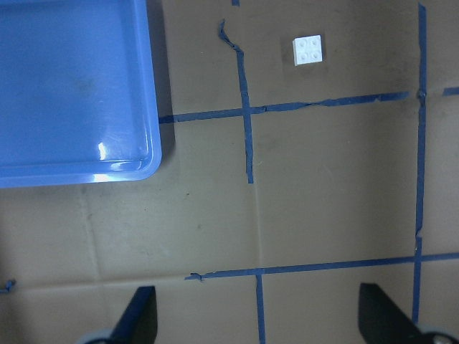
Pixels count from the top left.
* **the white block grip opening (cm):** 3
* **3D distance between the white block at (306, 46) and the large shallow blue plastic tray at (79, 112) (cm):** 32
